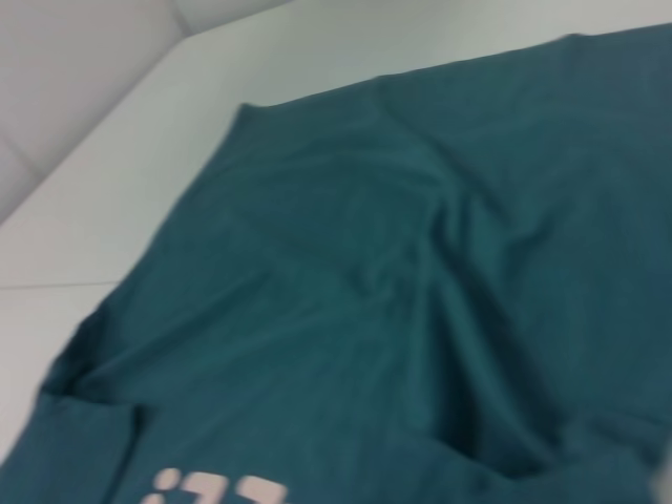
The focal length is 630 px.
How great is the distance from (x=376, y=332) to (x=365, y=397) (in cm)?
4.8

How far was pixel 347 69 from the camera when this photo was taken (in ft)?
2.379

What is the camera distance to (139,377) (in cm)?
47.7

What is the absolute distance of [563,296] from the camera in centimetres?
35.7

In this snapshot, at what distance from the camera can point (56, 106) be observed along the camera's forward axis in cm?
96.8

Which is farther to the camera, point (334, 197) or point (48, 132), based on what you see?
point (48, 132)

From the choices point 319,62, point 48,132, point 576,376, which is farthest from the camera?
point 48,132

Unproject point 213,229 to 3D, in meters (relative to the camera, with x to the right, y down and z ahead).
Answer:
(-0.119, -0.023, 0.589)

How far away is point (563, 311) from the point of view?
1.148 feet

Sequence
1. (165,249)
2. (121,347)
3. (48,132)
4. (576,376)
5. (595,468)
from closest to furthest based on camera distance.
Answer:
1. (595,468)
2. (576,376)
3. (121,347)
4. (165,249)
5. (48,132)

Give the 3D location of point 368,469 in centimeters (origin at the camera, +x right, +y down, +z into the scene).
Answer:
(1.3, 11.1, 32.9)

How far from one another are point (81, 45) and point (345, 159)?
24.88 inches

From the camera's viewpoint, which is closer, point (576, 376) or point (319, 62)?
point (576, 376)

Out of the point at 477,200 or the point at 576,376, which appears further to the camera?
the point at 477,200

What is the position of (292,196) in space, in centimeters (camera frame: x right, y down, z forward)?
(-4.5, -5.2, 57.1)

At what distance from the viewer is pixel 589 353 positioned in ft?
1.062

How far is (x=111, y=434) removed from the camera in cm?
43.1

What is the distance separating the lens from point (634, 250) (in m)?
0.359

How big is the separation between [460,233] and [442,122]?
0.152m

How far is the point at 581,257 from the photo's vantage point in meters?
0.372

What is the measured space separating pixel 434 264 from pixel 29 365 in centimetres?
38.4

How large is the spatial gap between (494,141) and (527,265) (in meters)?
0.145

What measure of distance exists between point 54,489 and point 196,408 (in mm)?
105
